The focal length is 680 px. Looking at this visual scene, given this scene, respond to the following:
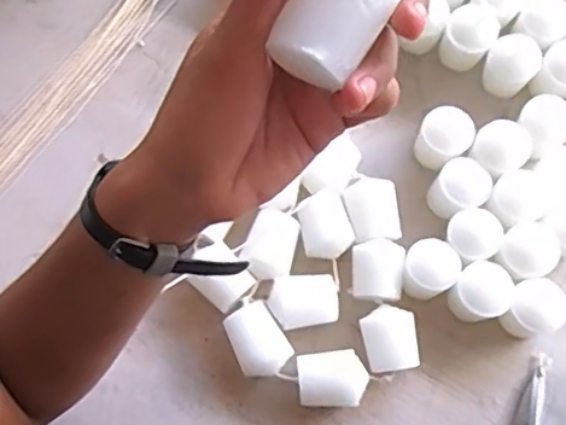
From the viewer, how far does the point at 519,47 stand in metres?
0.528

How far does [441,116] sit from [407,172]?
0.058 metres

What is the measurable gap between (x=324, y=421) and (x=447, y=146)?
0.739 feet

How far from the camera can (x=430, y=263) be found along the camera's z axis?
49.0 cm

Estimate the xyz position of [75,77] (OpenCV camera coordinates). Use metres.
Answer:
(-0.176, -0.114, 0.567)

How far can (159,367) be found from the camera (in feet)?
1.640

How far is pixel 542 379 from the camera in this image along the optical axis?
50.3 cm

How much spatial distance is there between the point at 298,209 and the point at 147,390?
174 mm

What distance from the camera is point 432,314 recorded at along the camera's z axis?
0.516m

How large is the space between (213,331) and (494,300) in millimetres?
203

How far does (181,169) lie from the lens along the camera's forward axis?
0.277 metres

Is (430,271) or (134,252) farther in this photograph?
(430,271)

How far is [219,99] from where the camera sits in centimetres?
25.5

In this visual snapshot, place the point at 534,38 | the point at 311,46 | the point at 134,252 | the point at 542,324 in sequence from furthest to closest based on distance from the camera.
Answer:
1. the point at 534,38
2. the point at 542,324
3. the point at 134,252
4. the point at 311,46

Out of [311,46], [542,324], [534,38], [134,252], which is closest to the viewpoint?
[311,46]

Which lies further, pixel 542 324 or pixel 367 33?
pixel 542 324

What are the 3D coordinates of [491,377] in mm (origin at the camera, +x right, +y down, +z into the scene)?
(153, 121, 507)

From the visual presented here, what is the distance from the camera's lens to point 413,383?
19.72 inches

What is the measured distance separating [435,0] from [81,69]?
297mm

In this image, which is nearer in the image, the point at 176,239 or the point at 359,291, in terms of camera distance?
the point at 176,239

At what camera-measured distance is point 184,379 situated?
498 mm

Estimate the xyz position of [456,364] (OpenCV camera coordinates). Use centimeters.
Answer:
(12.8, 11.2, 50.9)

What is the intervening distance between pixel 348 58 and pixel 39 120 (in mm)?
384
